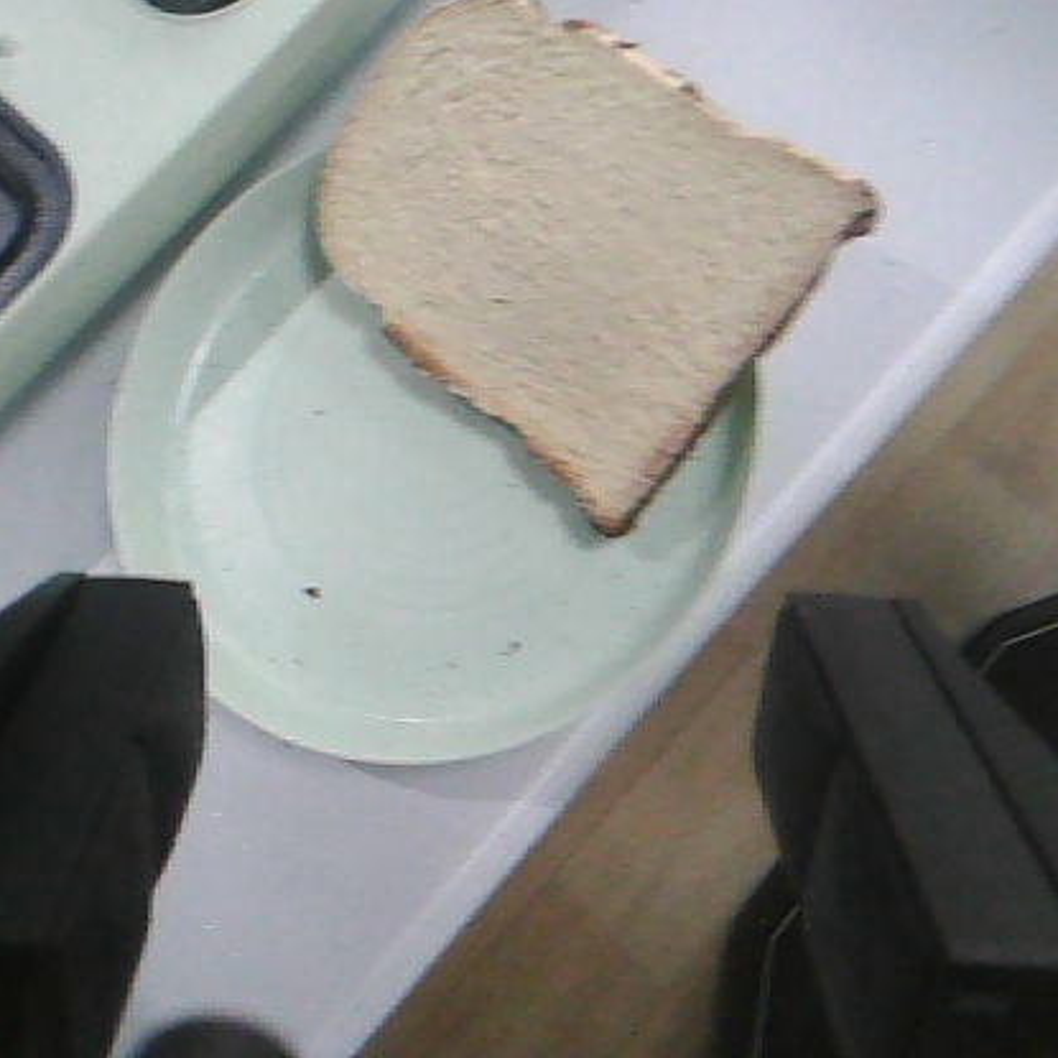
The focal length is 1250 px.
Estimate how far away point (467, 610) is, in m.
0.346
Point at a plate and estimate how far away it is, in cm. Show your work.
Location: (416, 600)
Endpoints: (128, 360), (664, 634)
Span in the image = √((664 − 128)² + (634 − 360)²) = 602 px
True span ≈ 17.2 cm
Distance = focal length × true span / span in the image = 1250 × 17.2 / 602 = 35.7 cm
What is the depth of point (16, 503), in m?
0.383
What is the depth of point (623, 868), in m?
1.048
